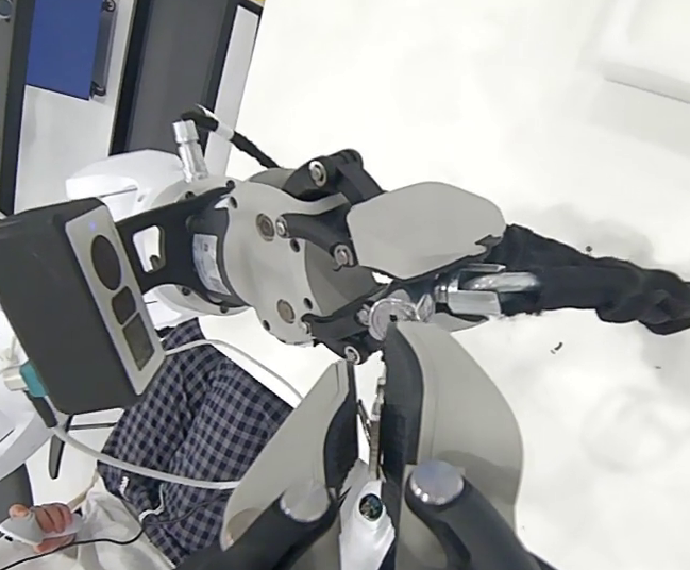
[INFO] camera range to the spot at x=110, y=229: 183 millimeters
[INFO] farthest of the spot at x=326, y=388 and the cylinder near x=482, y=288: the cylinder near x=482, y=288
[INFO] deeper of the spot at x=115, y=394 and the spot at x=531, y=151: the spot at x=531, y=151
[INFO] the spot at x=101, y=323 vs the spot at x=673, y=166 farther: the spot at x=673, y=166
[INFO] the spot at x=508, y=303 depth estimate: 164 millimeters
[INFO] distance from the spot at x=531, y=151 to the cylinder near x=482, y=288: 314 millimeters
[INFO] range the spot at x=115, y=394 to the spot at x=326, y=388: 96 millimeters
